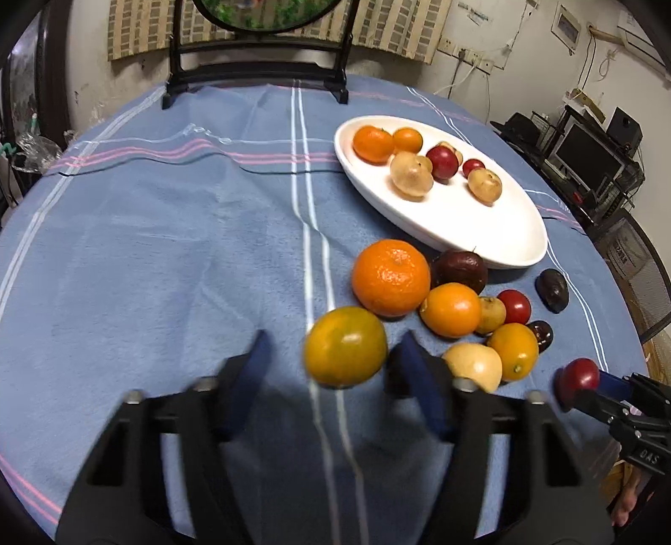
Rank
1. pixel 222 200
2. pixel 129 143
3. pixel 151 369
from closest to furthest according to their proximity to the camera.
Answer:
pixel 151 369, pixel 222 200, pixel 129 143

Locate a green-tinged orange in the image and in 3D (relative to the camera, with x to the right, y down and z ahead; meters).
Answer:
[345, 345], at (0.004, 0.032, 0.109)

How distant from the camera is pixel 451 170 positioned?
0.250m

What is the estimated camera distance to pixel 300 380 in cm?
12.4

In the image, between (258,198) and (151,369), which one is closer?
(151,369)

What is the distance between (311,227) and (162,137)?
0.825 ft

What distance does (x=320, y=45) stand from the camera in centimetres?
36.4

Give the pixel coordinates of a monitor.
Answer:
[588, 157]

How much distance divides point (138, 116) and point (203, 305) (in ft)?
1.315

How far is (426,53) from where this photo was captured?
72.5cm

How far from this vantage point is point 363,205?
217mm

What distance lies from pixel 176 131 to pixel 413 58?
100.9 cm

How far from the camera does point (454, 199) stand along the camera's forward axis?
25.3cm

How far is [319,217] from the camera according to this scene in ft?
0.666

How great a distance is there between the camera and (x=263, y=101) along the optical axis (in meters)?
0.338

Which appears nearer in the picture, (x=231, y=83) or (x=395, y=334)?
(x=395, y=334)

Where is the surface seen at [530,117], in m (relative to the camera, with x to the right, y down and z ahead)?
(1.159, -0.910, 0.996)

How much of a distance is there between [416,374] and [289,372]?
2.52 inches

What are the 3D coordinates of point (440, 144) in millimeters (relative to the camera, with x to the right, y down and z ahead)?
(132, -158, 276)
